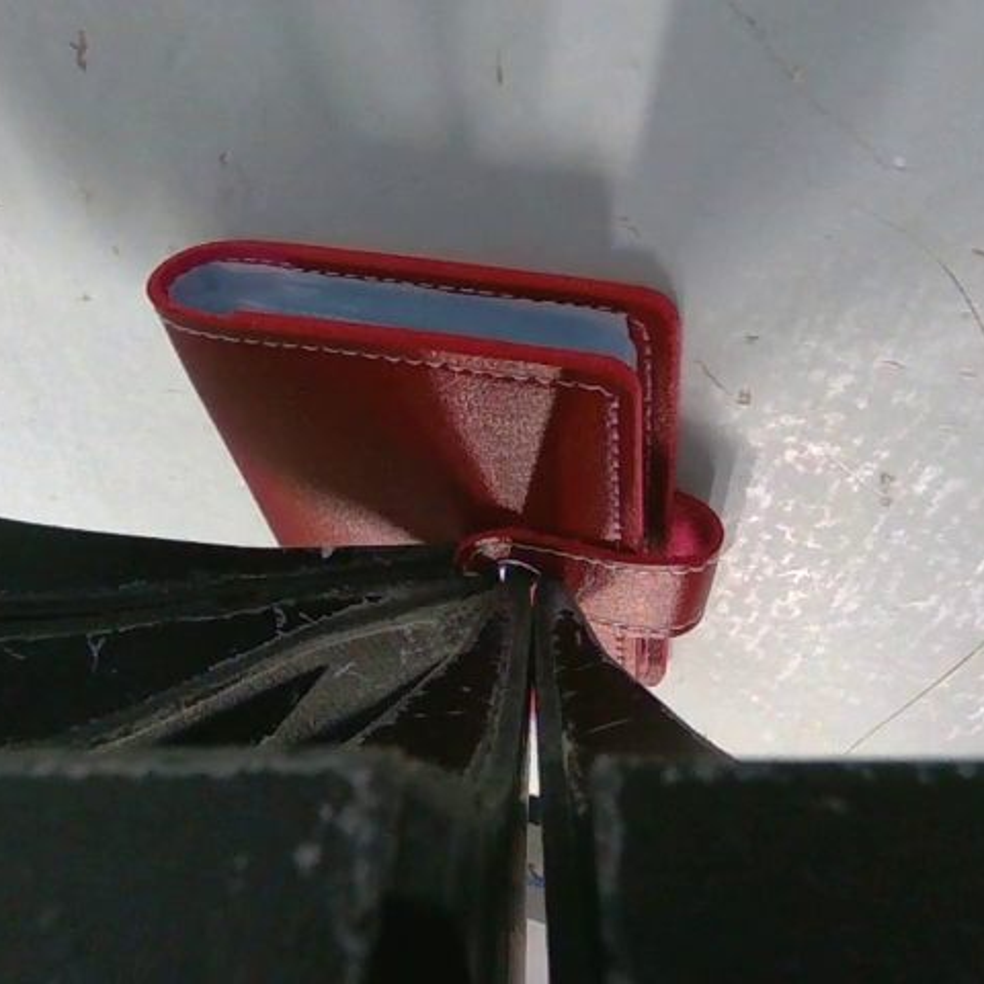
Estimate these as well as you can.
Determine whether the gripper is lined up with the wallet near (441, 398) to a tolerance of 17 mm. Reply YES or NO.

NO

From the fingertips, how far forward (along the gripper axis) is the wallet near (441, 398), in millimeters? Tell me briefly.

The wallet near (441, 398) is 8 mm ahead.

